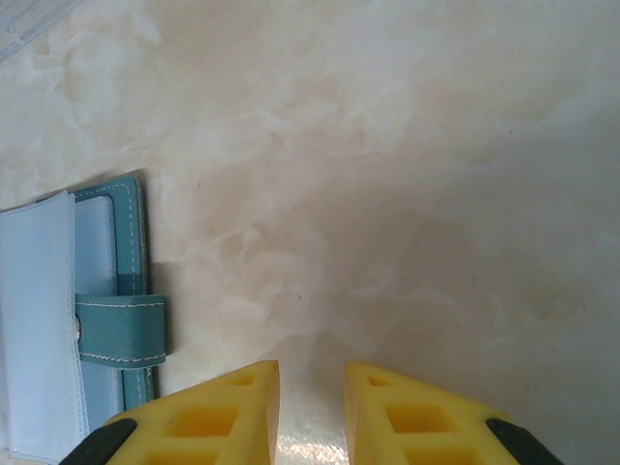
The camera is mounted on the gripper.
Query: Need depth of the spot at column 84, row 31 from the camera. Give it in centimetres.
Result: 15.2 cm
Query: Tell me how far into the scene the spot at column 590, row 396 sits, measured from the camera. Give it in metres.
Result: 0.072 m
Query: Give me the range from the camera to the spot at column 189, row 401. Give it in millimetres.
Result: 70 mm
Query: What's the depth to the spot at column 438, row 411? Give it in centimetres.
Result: 7.0 cm
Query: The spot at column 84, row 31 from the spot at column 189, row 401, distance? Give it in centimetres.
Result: 15.5 cm
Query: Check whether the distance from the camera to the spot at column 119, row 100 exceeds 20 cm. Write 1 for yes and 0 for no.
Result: 0
